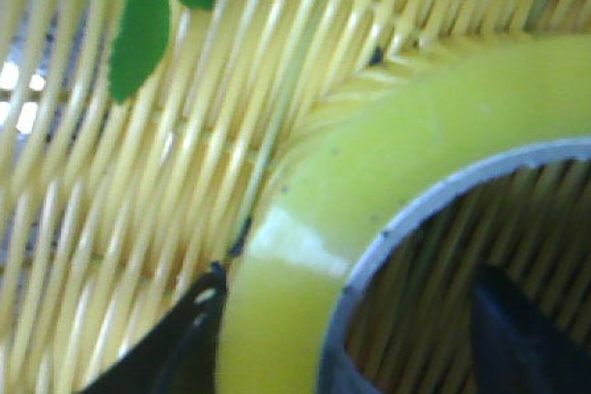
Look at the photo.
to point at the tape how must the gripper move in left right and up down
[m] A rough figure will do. 0.01m to the right, then 0.04m up.
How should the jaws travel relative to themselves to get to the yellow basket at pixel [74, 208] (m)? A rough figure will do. 0.06m to the left, then 0.01m up, then 0.03m forward.
